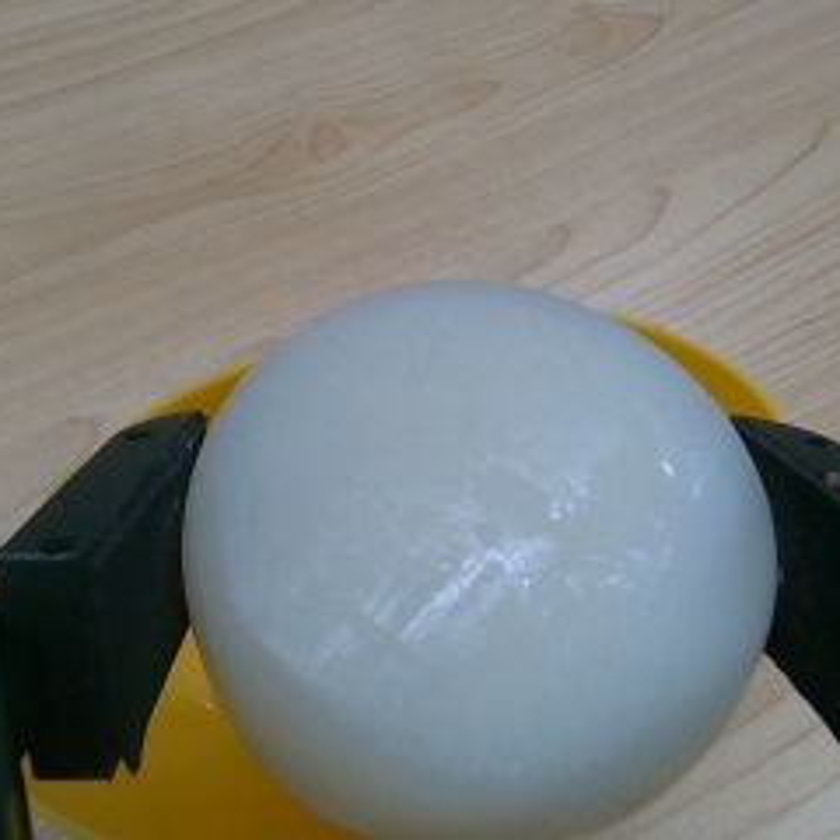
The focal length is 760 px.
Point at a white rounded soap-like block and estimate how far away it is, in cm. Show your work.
Pixel: (477, 537)
Opposite edges: (187, 559), (771, 559)
Size in pixels = 771 - 187 = 584 px
Actual size ≈ 6.2 cm
Depth = focal length * actual size / size in pixels = 760 * 6.2 / 584 = 8.1 cm
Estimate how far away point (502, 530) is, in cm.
7.5
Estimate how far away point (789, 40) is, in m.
0.25
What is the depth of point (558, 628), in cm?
7.1
